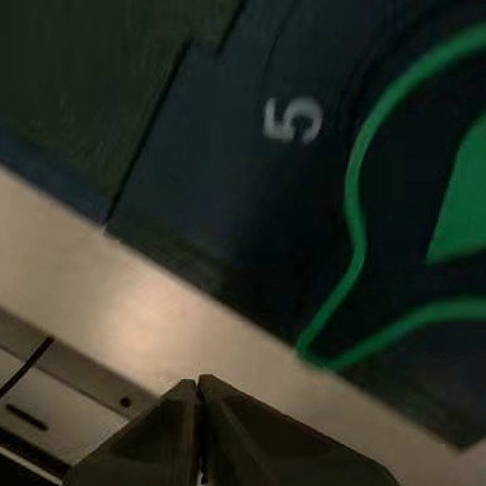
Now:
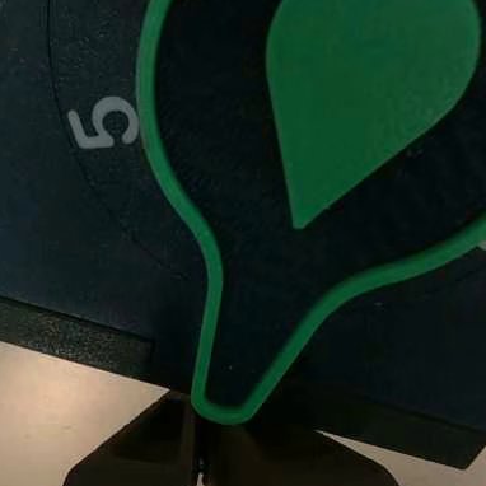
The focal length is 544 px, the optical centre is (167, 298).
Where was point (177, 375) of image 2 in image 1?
moved
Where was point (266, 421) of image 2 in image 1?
on the gripper
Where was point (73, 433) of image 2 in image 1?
hidden
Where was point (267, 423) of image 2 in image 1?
on the gripper
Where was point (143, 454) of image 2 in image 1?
on the gripper
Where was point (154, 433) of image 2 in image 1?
on the gripper
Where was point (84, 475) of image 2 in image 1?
on the gripper
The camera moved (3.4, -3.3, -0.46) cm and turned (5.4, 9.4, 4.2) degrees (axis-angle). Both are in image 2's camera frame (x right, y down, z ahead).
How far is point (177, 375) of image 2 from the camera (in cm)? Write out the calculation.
Same point in image 1: it moved, so can't triangulate
Depth: about 11.8 cm
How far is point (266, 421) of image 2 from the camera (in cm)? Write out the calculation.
Same point in image 1: it moves with the camera, so can't triangulate
Depth: about 10.5 cm
